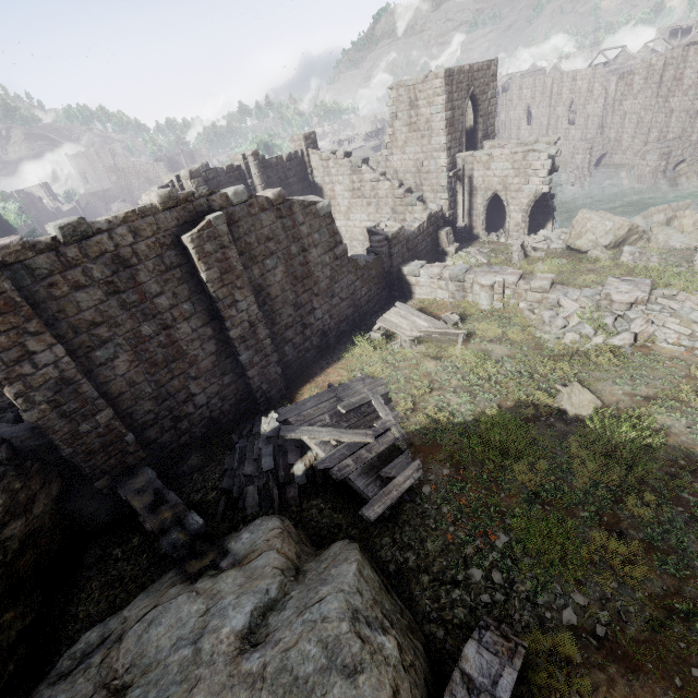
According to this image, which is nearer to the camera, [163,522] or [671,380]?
[163,522]

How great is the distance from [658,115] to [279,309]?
45135 mm

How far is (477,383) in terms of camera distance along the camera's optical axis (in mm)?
11383

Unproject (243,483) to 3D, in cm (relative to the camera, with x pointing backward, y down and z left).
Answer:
(-991, 383, 299)

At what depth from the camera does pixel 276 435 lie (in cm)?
1059

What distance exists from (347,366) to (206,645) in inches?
381

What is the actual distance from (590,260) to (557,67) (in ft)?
255

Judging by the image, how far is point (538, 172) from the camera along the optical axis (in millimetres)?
19922

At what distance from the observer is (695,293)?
40.2 feet

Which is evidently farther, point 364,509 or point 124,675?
point 364,509

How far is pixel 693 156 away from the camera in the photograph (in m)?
32.8

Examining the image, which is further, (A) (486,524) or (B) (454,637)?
(A) (486,524)

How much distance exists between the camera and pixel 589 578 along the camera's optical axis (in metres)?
6.35

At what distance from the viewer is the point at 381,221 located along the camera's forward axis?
1758 centimetres

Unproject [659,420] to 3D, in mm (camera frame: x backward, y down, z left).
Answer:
(-8703, 1781, -7738)

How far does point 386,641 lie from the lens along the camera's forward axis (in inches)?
208

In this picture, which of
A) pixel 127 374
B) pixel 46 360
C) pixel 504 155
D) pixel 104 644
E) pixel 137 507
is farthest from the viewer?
pixel 504 155

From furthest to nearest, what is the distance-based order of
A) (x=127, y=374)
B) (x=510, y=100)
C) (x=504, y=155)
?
(x=510, y=100)
(x=504, y=155)
(x=127, y=374)

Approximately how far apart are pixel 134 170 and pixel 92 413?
82445 mm

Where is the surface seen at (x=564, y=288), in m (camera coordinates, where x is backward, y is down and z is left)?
(-13.77, -2.39, -8.50)

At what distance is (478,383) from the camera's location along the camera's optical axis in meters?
11.4

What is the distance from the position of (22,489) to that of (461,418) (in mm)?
11220

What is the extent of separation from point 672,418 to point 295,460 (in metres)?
9.67
